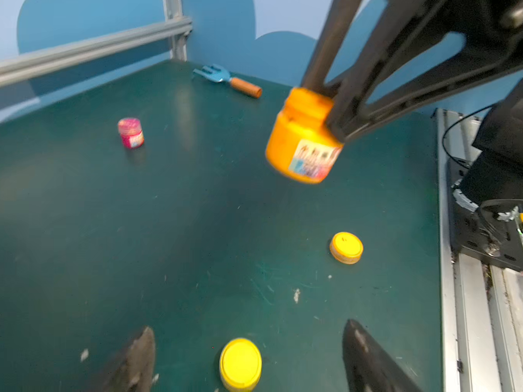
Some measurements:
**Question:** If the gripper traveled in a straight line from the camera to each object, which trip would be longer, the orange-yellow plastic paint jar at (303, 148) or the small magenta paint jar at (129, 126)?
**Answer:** the small magenta paint jar

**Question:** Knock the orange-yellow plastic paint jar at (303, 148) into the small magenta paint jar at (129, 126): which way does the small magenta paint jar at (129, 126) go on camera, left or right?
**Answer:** left

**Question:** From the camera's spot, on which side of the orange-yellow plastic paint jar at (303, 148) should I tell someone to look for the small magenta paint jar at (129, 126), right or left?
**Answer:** left

